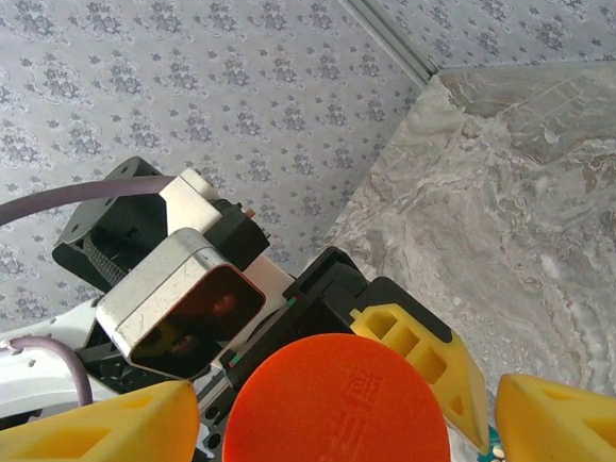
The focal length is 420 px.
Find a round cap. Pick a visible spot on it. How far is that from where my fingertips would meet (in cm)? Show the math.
Where the fingertips would meet: at (346, 397), depth ~ 9.3 cm
Round cap: at (334, 417), depth ~ 8.9 cm
Ahead = object depth - fingertip depth = 8.9 - 9.3 = -0.4 cm
Right of the fingertips ~ -0.3 cm
Down from the fingertips ~ 0.3 cm
Total distance = sqrt(ahead**2 + right**2 + down**2) = sqrt((-0.4)**2 + (-0.3)**2 + 0.3**2) = 0.6 cm
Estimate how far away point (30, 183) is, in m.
0.63
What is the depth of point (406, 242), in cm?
62.4
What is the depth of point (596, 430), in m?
0.07
